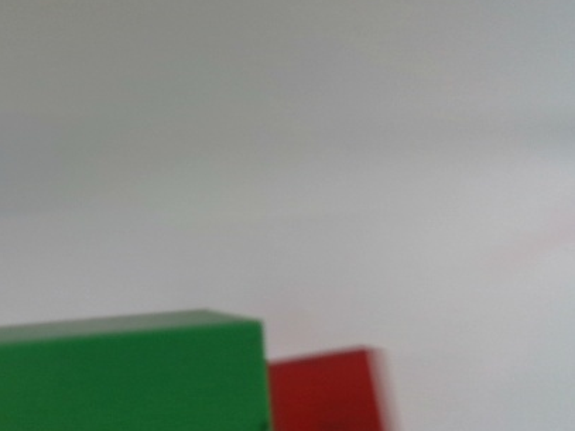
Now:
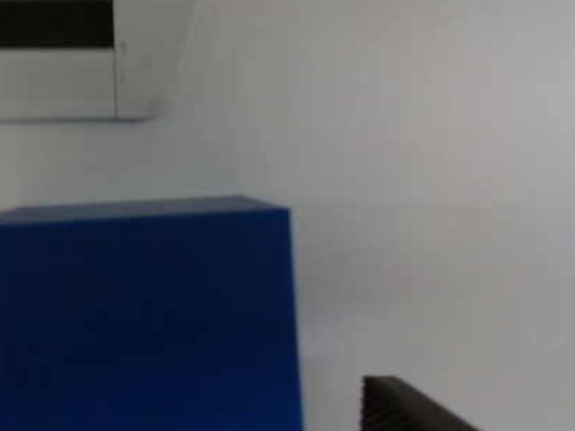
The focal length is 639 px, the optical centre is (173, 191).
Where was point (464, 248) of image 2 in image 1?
[94, 54]
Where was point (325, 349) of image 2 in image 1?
[31, 102]
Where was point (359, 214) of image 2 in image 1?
[45, 39]
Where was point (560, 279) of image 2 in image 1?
[139, 68]
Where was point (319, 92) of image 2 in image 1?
out of view
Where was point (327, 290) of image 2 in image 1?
[31, 73]
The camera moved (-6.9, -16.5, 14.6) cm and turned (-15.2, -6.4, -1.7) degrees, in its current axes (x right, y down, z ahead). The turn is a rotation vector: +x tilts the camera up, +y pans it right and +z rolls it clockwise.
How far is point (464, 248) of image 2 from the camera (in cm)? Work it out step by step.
Match in image 1: (94, 54)
Lens distortion: small
Without the rotation = (94, 54) rotated by (15.2, 6.4, 1.7) degrees = (169, -139)
Shift in y = -139 - 248 = -387 px
Pixels from centre = -139 - 191 = -330 px
Depth = (focal length * move down - pixels from centre * move ahead) / shift = (639 * (-16.5) - (-330) * 14.6) / (-387) = (-10543.5 - (-4818)) / (-387) = -5725.5 / (-387) = 14.8 cm
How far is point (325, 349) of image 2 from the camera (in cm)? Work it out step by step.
Match in image 1: (31, 102)
Lens distortion: small
Without the rotation = (31, 102) rotated by (15.2, 6.4, 1.7) degrees = (102, -82)
Shift in y = -82 - 349 = -431 px
Pixels from centre = -82 - 191 = -273 px
Depth = (focal length * move down - pixels from centre * move ahead) / shift = (639 * (-16.5) - (-273) * 14.6) / (-431) = (-10543.5 - (-3985.8)) / (-431) = -6557.7 / (-431) = 15.2 cm
